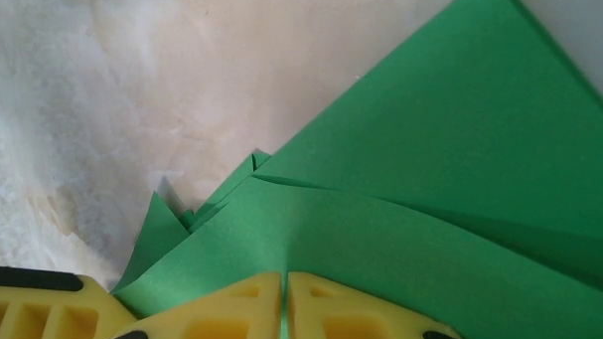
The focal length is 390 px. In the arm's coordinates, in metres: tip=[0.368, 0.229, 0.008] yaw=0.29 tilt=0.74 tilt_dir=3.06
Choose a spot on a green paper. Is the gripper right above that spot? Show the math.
Green paper: at (474, 125)
Where the gripper would land: (290, 288)
Error right in the picture ~ 0.038 m
Error up in the picture ~ 0.044 m
Picture right, in the arm's axes = (cos(yaw), sin(yaw)) = (cos(0.29), sin(0.29)) = (0.958, 0.286)
Picture up, in the arm's axes = (-sin(yaw), cos(yaw)) = (-0.286, 0.958)
Move = error right * picture right + error up * picture up = 0.038 * (0.958, 0.286) + 0.044 * (-0.286, 0.958) = (0.024, 0.053) m
New position = tip + move = (0.368, 0.229) + (0.024, 0.053) = (0.392, 0.282) m
Distance to move = sqrt(0.024**2 + 0.053**2) = 0.058 m
Lined up (within 0.02 m)? 0.058 >= 0.02, so no
